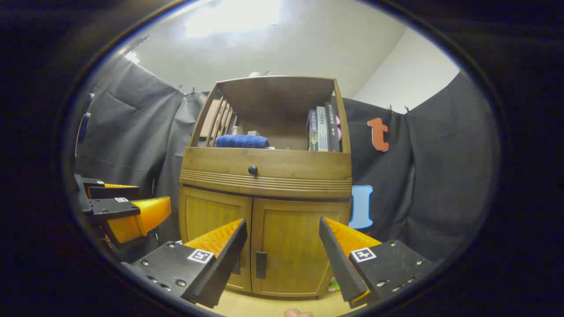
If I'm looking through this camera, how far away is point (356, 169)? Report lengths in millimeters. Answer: It's 792 millimeters away.
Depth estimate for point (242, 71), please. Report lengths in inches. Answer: 67.3 inches from the camera.
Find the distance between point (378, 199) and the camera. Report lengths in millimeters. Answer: Point (378, 199) sits about 712 millimeters away.
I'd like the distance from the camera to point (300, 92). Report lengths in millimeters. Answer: It's 621 millimeters away.
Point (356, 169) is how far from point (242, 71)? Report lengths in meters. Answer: Just about 2.171 meters.
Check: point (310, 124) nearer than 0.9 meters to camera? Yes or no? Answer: yes
